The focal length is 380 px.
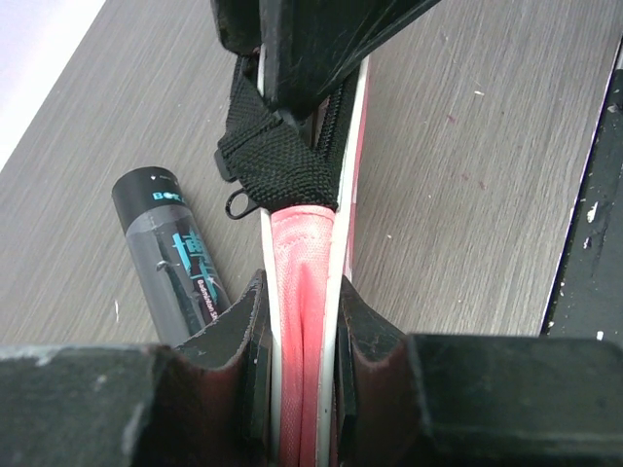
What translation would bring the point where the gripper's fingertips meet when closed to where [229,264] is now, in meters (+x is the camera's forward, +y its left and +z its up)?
(0.225, 0.078, -0.010)

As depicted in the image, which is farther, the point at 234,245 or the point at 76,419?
the point at 234,245

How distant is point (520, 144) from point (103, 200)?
454mm

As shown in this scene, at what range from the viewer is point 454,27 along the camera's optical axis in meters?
0.382

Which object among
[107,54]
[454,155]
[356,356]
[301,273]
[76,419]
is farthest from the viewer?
[107,54]

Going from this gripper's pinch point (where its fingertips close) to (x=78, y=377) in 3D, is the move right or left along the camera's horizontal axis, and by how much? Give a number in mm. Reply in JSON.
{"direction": "left", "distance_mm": 17}

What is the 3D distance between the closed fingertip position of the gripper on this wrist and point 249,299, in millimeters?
39

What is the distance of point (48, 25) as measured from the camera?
580mm

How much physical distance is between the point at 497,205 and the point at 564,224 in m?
0.049

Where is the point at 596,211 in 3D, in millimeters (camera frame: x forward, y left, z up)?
(286, -215, 18)

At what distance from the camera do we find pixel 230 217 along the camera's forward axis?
1.256 feet

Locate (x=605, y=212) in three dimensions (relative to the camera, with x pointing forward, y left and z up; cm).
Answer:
(28.4, -22.0, 1.7)

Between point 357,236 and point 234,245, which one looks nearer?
point 357,236

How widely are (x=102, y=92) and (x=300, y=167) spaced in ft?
1.820

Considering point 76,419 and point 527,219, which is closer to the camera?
point 76,419

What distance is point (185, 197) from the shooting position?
421 millimetres

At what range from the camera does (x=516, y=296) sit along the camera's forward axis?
285mm

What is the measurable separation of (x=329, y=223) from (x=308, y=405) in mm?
44

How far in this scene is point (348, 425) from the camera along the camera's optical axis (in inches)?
2.98

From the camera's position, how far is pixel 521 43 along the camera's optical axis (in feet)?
1.157

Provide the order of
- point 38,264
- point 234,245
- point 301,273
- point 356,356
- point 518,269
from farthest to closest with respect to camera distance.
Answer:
1. point 38,264
2. point 234,245
3. point 518,269
4. point 301,273
5. point 356,356

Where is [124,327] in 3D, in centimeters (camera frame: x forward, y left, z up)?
(39.1, 19.4, -9.4)

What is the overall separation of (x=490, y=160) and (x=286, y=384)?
30.2 centimetres

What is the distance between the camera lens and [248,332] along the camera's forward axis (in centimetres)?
8.9

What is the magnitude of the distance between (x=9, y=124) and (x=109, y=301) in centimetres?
37.1

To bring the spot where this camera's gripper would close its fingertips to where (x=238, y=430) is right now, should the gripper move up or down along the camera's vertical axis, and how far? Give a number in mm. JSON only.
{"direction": "down", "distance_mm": 18}

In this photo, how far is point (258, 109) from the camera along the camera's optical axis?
108mm
